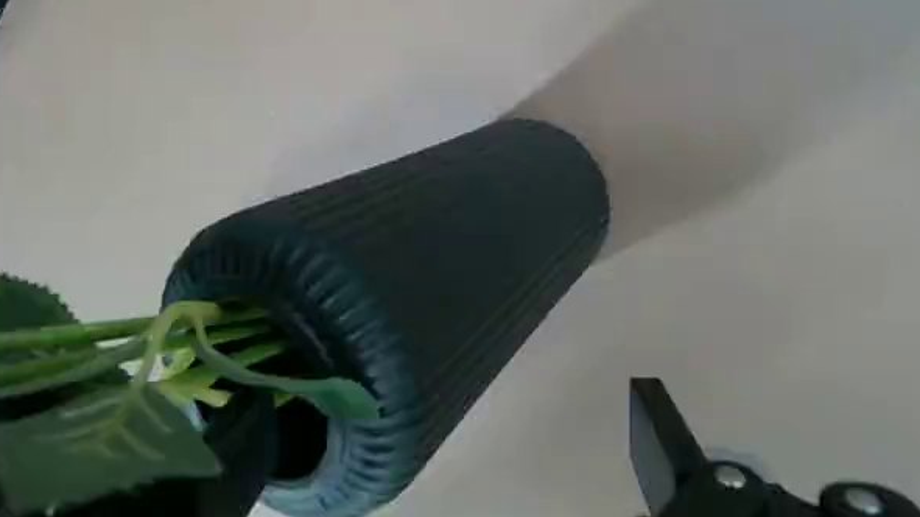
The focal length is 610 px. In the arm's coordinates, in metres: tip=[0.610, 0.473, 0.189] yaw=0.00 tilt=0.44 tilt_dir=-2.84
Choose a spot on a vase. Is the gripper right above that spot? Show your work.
Vase: at (481, 242)
Spot straight below the gripper: (525, 305)
Offset right in the image ≈ -0.014 m
Offset up in the image ≈ 0.022 m
Image right, in the arm's axes = (cos(yaw), sin(yaw)) = (cos(0.00), sin(0.00)) = (1.000, 0.000)
Image up, in the arm's axes = (-sin(yaw), cos(yaw)) = (0.000, 1.000)
Move = offset right × image right + offset up × image up = -0.014 × (1.000, 0.000) + 0.022 × (0.000, 1.000) = (-0.014, 0.022) m
Goal = tip + move = (0.610, 0.473) + (-0.014, 0.022) = (0.596, 0.495) m
Distance to move = √((-0.014)² + 0.022²) = 0.026 m
Lined up (within 0.02 m)? 0.026 ≥ 0.02, so no
